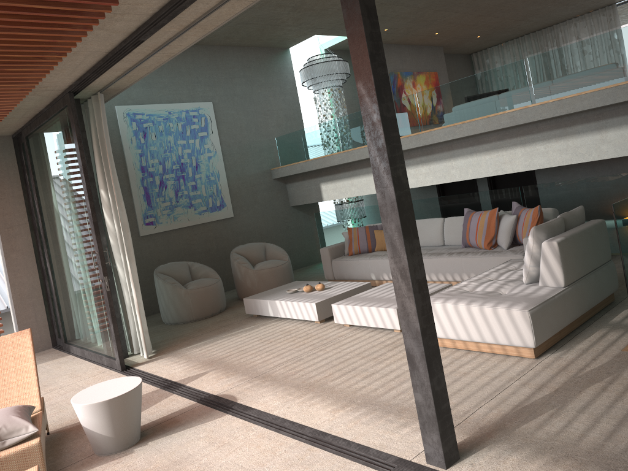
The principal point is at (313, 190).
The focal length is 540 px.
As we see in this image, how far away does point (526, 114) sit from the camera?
20.8 feet

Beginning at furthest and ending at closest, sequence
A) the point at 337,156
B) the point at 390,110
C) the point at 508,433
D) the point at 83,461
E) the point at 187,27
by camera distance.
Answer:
the point at 337,156 → the point at 187,27 → the point at 83,461 → the point at 508,433 → the point at 390,110

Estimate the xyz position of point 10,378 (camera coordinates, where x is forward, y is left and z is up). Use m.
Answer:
(4.06, 2.28, -1.41)

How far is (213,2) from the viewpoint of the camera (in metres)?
3.92

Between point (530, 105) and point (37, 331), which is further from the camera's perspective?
point (37, 331)

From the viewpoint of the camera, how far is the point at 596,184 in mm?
6647

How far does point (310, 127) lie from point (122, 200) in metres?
4.28

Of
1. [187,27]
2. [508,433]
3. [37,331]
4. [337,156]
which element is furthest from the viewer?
[337,156]

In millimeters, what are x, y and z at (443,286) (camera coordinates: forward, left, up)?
(5579, -1329, -989)

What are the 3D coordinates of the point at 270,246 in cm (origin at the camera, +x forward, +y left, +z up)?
(873, 70, -92)

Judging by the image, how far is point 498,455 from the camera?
2732 mm

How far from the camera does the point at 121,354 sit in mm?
5560

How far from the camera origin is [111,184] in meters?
5.97

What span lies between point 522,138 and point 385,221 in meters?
4.63

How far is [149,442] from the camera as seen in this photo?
3.73m

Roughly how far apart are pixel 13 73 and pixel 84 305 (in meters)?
3.05

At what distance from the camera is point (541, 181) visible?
8.35m

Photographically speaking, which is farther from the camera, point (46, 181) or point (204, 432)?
point (46, 181)

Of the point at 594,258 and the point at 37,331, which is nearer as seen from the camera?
the point at 594,258

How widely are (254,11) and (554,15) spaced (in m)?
7.63

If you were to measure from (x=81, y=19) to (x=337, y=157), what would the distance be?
579 cm

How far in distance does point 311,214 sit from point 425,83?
4469 millimetres

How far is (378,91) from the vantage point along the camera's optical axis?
2688 mm
